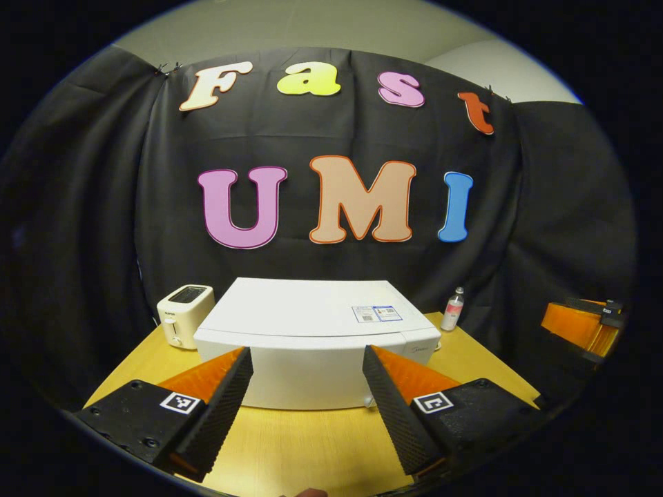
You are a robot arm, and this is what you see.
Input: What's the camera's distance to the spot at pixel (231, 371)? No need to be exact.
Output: 4 in.
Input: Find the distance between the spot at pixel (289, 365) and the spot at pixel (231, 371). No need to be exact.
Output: 9 in.
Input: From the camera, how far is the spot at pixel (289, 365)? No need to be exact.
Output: 11 in.
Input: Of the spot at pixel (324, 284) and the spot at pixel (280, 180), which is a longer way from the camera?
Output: The spot at pixel (280, 180).
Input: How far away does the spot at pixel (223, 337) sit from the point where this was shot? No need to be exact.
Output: 11 in.
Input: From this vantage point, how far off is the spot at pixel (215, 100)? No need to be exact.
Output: 23 in.
